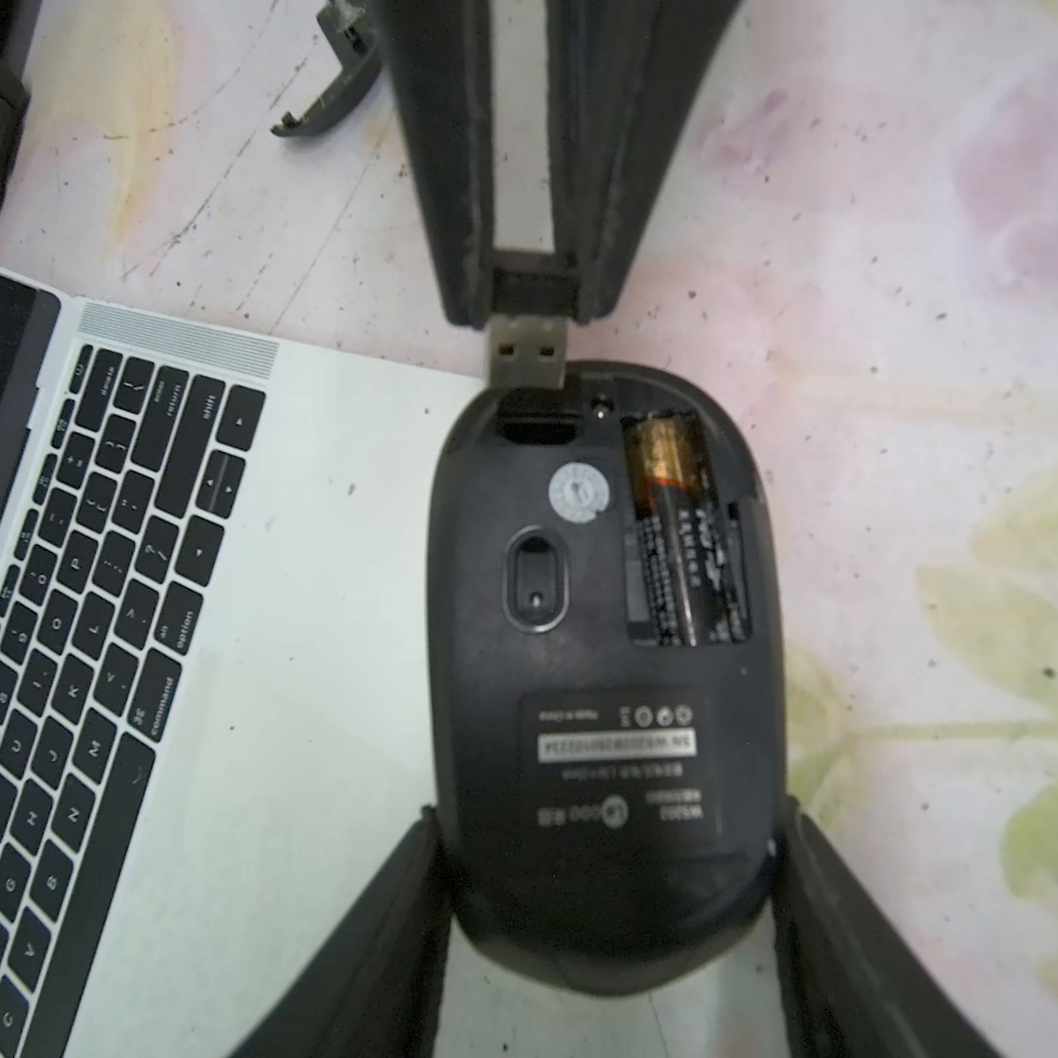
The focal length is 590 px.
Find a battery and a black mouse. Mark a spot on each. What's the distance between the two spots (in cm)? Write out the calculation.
Battery: at (676, 532), depth ~ 9.3 cm
Black mouse: at (598, 733), depth ~ 8.5 cm
Gap across the image ~ 2.9 cm
Depth gap = 9.3 - 8.5 = 0.8 cm
Distance = sqrt(gap across the image**2 + depth gap**2) = sqrt(2.9**2 + 0.8**2) = 3.0 cm
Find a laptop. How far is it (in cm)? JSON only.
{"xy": [324, 595], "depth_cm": 15.1}
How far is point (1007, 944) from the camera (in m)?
0.098
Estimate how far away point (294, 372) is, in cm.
16.8
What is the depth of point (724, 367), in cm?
13.1
